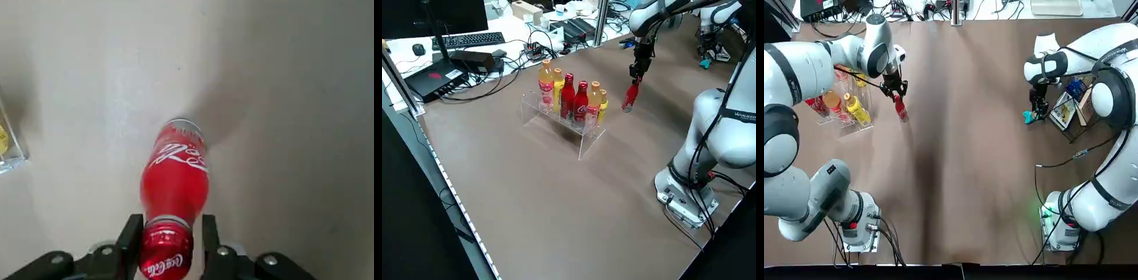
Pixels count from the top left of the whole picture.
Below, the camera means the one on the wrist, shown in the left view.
* **the loose cola bottle near 174,183 camera depth (m):** 0.175
* **the spot at 232,252 distance from lens (m):** 0.107
* **sensor-to-spot at 189,151 distance (m):** 0.208
